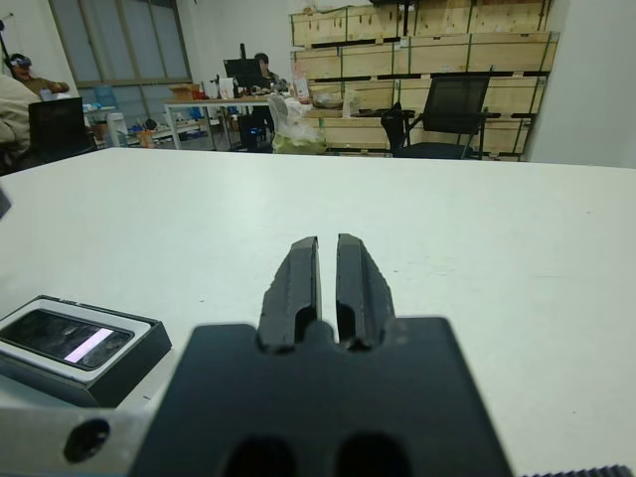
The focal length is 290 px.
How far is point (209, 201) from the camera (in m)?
0.422
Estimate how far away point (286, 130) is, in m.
2.319
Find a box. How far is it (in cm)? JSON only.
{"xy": [109, 374], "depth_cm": 14.6}
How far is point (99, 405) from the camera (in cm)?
14.2
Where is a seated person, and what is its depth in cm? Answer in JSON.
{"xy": [15, 104], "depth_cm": 157.8}
